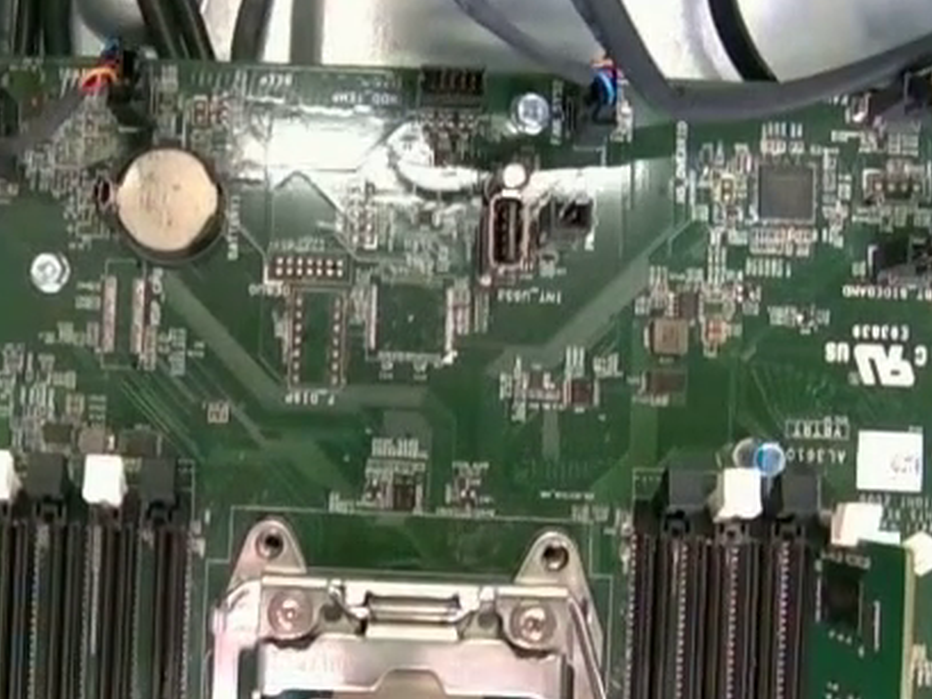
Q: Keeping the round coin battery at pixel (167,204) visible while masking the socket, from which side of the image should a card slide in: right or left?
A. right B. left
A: A. right
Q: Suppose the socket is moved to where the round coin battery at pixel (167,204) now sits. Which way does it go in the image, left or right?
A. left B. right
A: A. left
